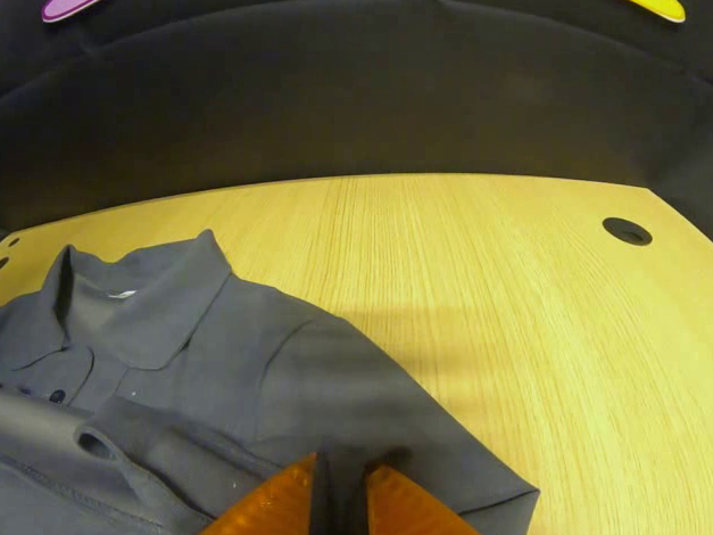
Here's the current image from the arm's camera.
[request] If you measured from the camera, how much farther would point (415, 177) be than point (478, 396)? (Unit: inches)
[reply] 9.2
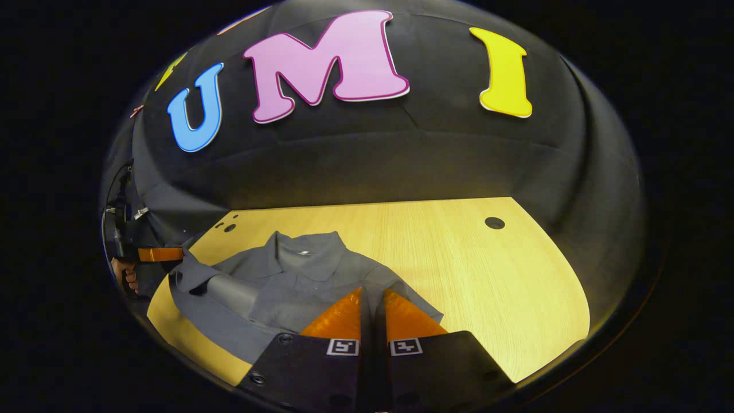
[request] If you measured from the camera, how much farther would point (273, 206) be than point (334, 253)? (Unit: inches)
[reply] 8.3
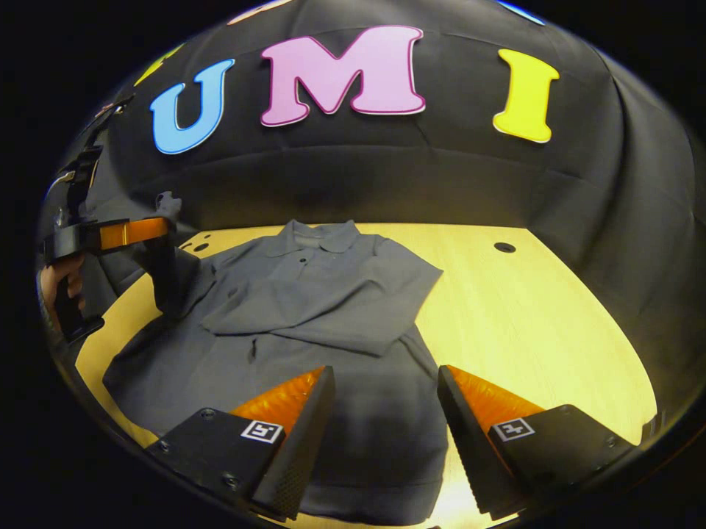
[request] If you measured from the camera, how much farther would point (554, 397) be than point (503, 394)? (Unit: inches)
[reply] 2.6
